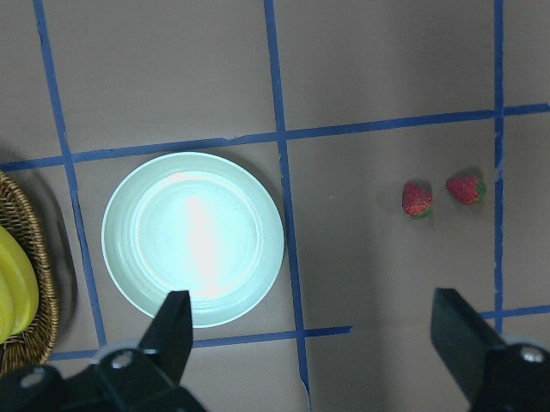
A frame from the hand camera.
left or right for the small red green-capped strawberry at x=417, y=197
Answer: right
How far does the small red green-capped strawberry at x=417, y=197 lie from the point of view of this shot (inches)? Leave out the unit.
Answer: 17.0
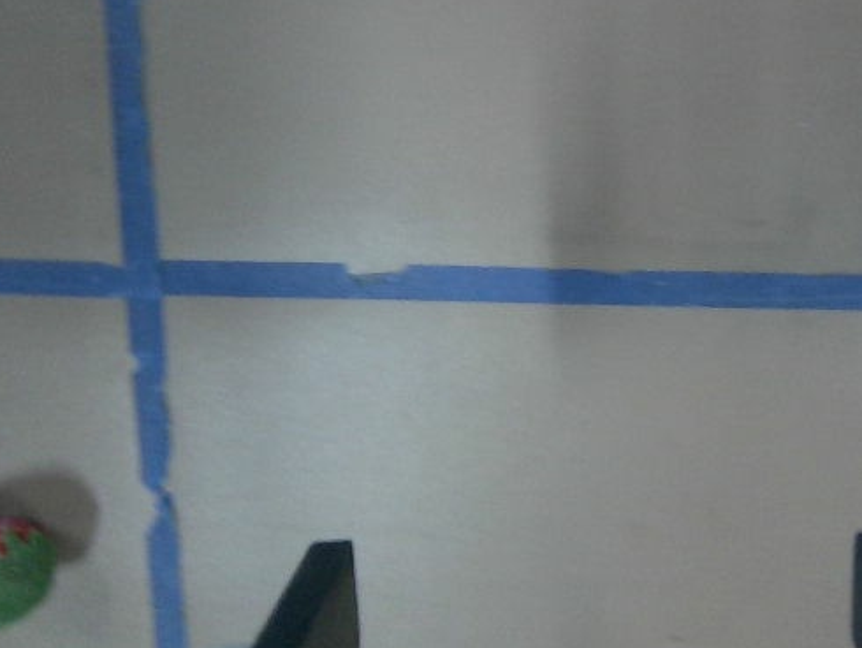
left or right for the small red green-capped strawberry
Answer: left
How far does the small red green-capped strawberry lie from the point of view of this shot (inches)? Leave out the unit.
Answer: 8.5
